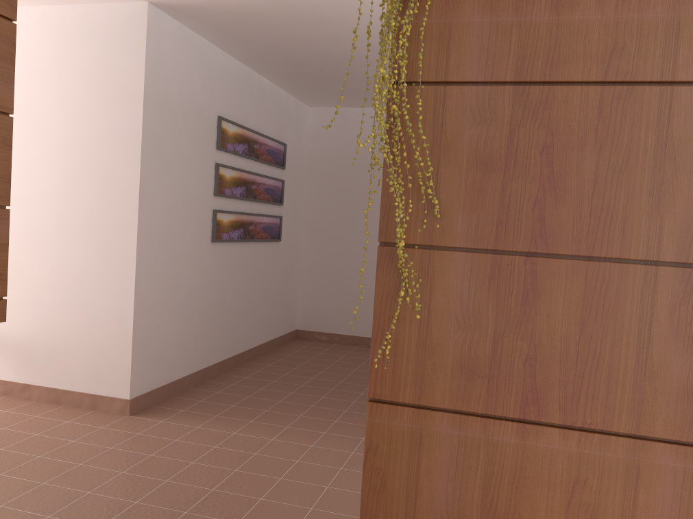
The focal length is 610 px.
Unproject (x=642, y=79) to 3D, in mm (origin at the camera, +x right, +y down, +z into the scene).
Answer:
(663, -403, 1361)

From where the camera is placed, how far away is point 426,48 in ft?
4.87

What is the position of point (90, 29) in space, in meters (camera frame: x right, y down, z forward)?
(-1.57, -1.40, 3.71)

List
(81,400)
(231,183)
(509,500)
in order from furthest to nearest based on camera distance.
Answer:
(231,183), (81,400), (509,500)

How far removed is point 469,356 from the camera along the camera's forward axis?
4.86 feet

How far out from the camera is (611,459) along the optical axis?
4.61 feet

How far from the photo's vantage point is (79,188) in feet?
12.4

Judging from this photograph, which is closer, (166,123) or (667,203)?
(667,203)

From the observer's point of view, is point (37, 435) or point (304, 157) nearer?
point (37, 435)

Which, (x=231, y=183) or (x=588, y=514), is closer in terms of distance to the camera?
(x=588, y=514)

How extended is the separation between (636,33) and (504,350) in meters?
0.78

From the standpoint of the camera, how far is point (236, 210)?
496cm

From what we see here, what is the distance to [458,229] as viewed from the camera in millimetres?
1478

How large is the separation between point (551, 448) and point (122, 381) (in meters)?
2.97

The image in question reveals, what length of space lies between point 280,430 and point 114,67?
2.41 metres

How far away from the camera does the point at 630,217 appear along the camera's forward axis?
1376 mm

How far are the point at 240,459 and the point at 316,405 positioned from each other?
1.08 meters

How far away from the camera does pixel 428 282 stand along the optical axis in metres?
1.50

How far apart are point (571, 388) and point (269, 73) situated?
433cm

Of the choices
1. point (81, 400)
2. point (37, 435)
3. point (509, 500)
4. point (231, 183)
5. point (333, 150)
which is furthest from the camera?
point (333, 150)

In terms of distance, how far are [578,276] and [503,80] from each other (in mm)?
494

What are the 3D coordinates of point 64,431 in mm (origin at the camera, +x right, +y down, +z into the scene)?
(-1571, 961, 3389)

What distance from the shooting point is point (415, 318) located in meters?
1.51
